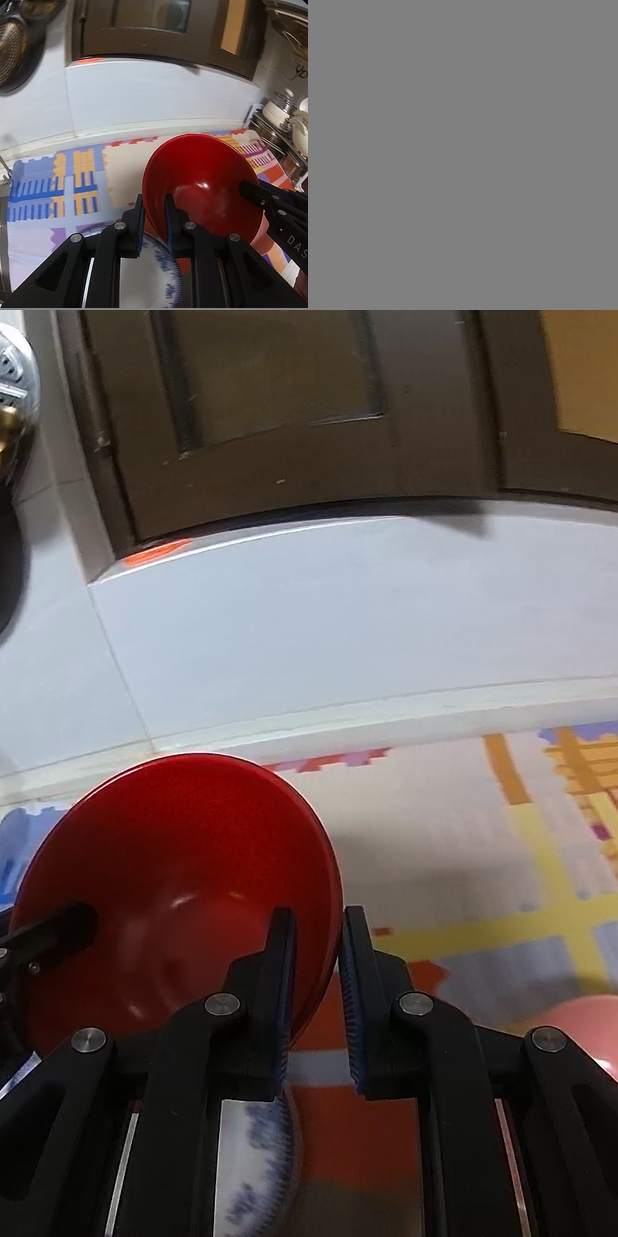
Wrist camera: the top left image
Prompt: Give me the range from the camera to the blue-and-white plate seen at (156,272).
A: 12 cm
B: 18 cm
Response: B

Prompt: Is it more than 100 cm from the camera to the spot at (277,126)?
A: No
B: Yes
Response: A

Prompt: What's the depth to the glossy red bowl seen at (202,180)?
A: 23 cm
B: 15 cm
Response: B

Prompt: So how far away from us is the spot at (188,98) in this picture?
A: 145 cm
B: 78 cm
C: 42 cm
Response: C

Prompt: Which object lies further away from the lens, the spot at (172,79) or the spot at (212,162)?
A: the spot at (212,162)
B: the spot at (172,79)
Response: B

